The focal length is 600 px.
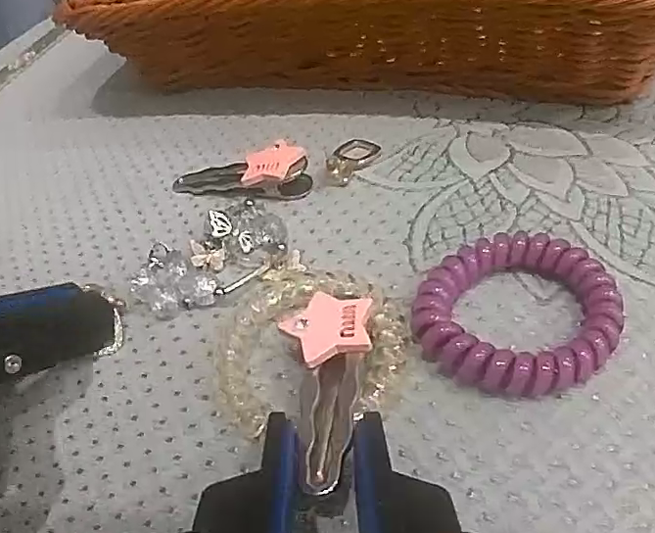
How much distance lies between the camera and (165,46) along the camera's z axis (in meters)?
0.252

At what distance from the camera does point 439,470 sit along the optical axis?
128 mm

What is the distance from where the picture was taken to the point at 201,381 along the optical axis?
0.514 ft

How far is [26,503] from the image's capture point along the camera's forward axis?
0.449ft

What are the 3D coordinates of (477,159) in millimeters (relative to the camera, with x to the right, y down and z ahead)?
(53, -38, 208)

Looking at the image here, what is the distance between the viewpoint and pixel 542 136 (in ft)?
0.701

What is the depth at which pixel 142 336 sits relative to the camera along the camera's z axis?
0.566 feet

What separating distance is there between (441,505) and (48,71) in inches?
15.10

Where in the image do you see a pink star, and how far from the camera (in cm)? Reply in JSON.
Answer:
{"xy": [328, 329], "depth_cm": 14.6}

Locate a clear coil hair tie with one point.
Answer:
(246, 374)

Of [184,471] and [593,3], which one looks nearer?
[184,471]

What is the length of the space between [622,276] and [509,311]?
37 mm

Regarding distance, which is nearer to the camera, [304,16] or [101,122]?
[304,16]

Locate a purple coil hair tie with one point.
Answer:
[517,314]

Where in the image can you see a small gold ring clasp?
(353, 158)

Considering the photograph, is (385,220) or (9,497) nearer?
(9,497)

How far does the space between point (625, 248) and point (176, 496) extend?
0.473ft

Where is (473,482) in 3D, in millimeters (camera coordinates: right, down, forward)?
(32, 47, 124)

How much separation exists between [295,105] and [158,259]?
100 mm

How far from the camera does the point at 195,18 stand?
223 millimetres

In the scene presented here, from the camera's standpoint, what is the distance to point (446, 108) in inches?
9.30
